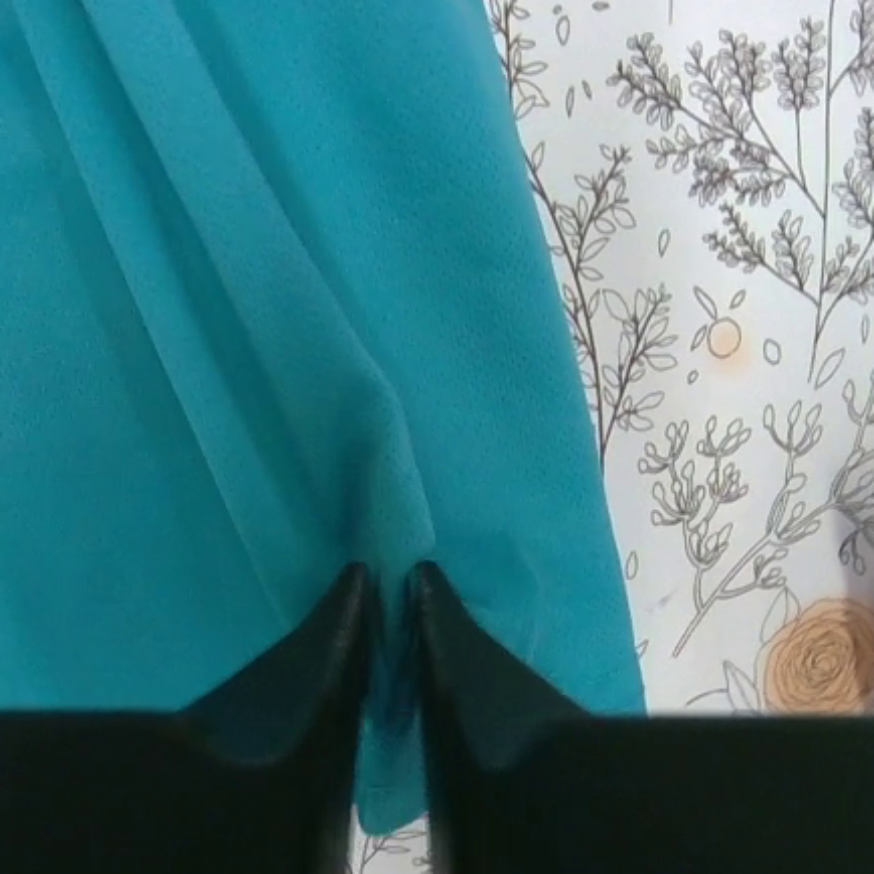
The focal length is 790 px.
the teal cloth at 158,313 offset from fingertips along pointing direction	3.7 centimeters
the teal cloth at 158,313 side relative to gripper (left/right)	left
